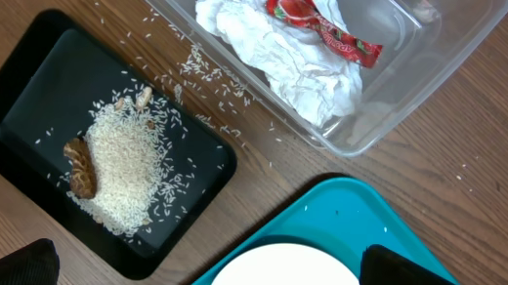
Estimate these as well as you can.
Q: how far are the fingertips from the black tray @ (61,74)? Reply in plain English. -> 350 millimetres away.
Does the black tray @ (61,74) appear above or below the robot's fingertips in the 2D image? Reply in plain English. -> The black tray @ (61,74) appears above the robot's fingertips in the 2D image.
